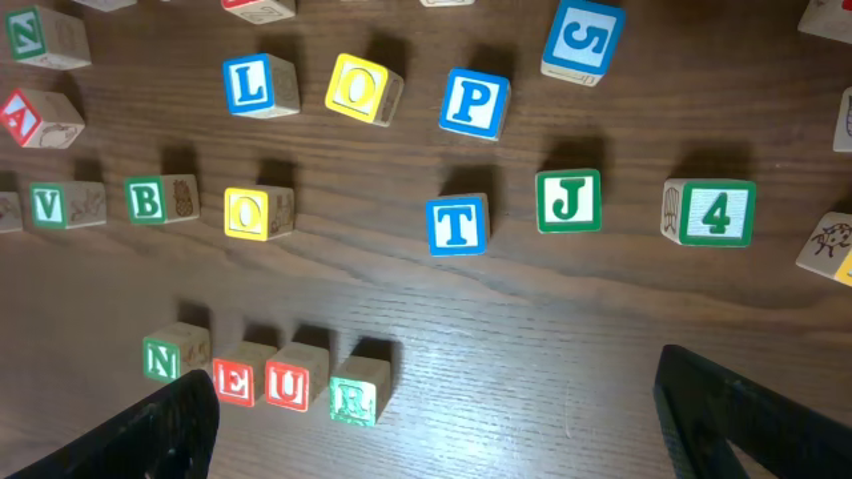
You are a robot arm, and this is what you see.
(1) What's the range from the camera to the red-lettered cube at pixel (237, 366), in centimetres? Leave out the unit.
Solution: 27.9
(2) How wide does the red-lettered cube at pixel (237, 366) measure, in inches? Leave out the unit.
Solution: 1.4
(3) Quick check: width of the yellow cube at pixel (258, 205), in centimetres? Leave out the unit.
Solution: 4.1
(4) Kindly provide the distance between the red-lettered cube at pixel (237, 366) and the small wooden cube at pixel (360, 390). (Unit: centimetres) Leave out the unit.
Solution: 8.5
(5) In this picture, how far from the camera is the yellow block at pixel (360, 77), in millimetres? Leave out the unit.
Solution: 227
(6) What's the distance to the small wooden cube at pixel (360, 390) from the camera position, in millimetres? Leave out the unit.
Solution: 259
